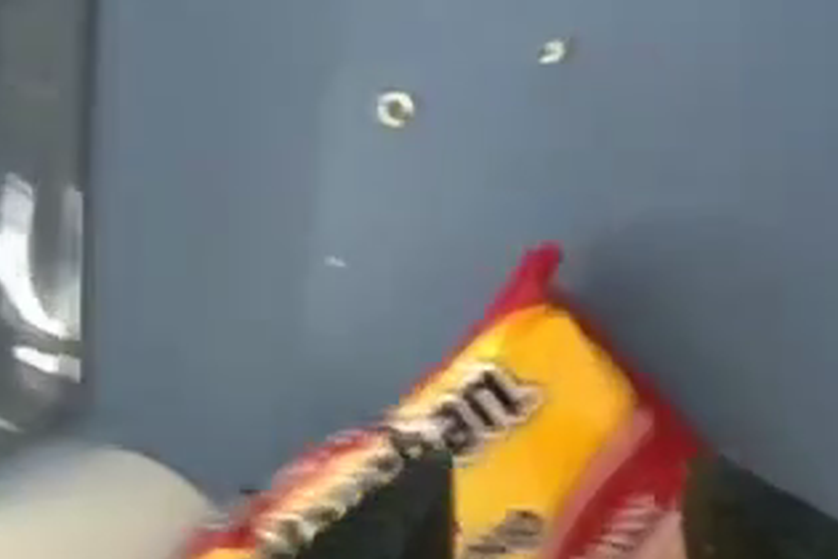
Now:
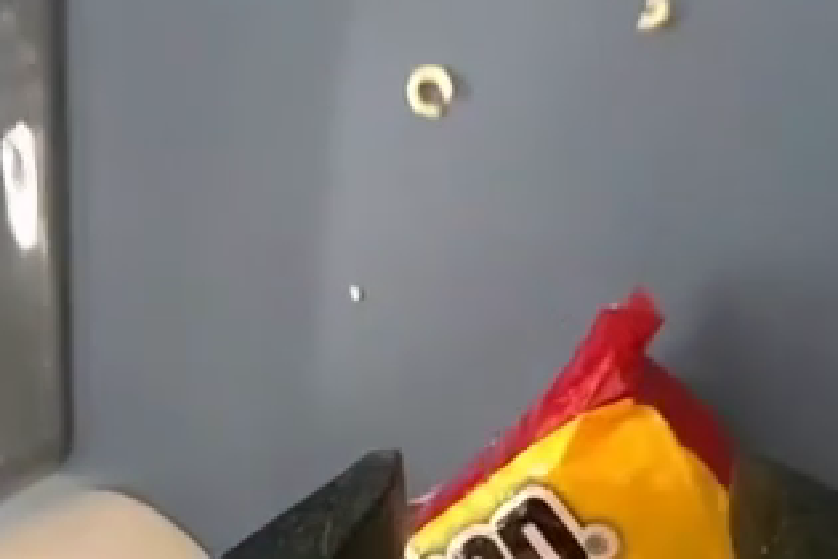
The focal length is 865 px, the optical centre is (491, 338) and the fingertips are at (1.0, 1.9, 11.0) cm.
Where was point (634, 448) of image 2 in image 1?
[552, 335]
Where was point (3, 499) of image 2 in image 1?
[23, 457]
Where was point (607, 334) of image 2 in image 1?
[530, 266]
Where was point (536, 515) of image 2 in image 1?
[488, 381]
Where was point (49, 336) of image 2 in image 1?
[73, 318]
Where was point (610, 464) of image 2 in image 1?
[536, 345]
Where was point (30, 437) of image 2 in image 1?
[43, 408]
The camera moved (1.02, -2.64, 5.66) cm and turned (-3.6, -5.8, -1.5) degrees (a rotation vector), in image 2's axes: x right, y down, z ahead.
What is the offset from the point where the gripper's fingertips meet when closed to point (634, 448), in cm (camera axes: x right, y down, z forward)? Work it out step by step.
Same point in image 1: (552, 335)
Lens distortion: small
Corrected for the turn = (552, 335) rotated by (3.6, 5.8, 1.5) degrees = (642, 283)
Shift in y = 283 − 448 = -165 px
Pixels from centre = 283 − 338 = -55 px
Depth = (focal length × move down − pixels from centre × move ahead) / shift = (865 × (-2.64) − (-55) × 5.66) / (-165) = (-2283.6 − (-311.3)) / (-165) = -1972.3 / (-165) = 12.0 cm
Right of the camera = (x − centre x) × depth / focal length = (634 − 491) × 12.0 / 865 = 2.0 cm
Down from the camera = (y − centre y) × depth / focal length = (448 − 338) × 12.0 / 865 = 1.5 cm
From the fingertips = (right, down, depth) − fingertips = (2.0, 1.5, 12.0) − (1.0, 1.9, 11.0) = (1.0, -0.4, 1.0) cm
Between the fingers? maybe
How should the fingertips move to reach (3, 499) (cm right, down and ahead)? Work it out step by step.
Same point in image 1: (23, 457)
Lens distortion: small
Corrected for the turn = (23, 457) rotated by (3.6, 5.8, 1.5) degrees = (131, 387)
Shift in x = 131 − 3 = 128 px
Pixels from centre = 131 − 491 = -360 px
Depth = (focal length × move right − pixels from centre × move ahead) / shift = (865 × 1.02 − (-360) × 5.66) / 128 = (882.3 − (-2037.6)) / 128 = 2919.9 / 128 = 22.8 cm
Right of the camera = (x − centre x) × depth / focal length = (3 − 491) × 22.8 / 865 = -12.9 cm
Down from the camera = (y − centre y) × depth / focal length = (499 − 338) × 22.8 / 865 = 4.2 cm
From the fingertips = (right, down, depth) − fingertips = (-12.9, 4.2, 22.8) − (1.0, 1.9, 11.0) = (-13.9, 2.3, 11.8) cm
Between the fingers? no
